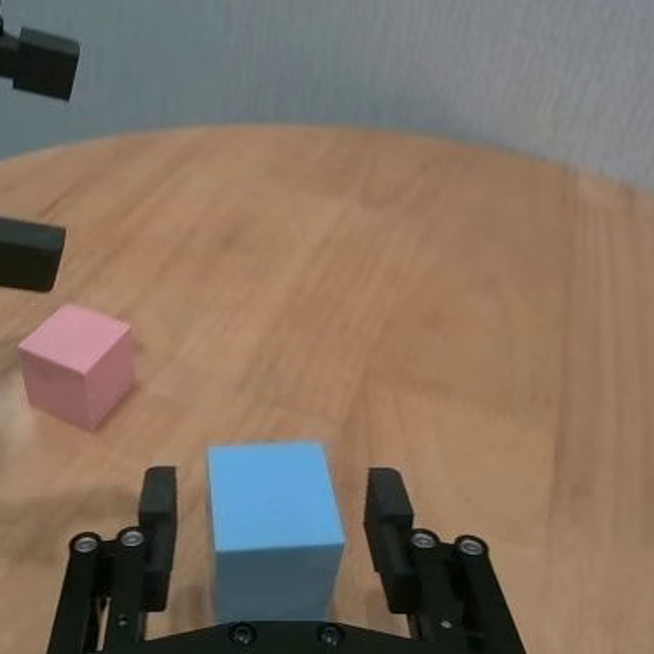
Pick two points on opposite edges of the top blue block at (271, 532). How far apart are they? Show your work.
Physical size ≈ 3.0 cm
Endpoints: (211, 535), (342, 529)
Size in the image = sqrt((342 - 211)^2 + (535 - 529)^2) = 131 px
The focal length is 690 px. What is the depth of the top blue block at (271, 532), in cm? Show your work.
Depth = focal length * physical size / size in the image = 690 * 3.0 / 131 = 15.8 cm
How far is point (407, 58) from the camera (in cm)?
47.2
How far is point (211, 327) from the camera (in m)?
0.306
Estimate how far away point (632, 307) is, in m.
0.324
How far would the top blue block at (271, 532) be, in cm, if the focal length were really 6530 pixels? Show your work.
Depth = focal length * physical size / size in the image = 6530 * 3.0 / 131 = 149.5 cm
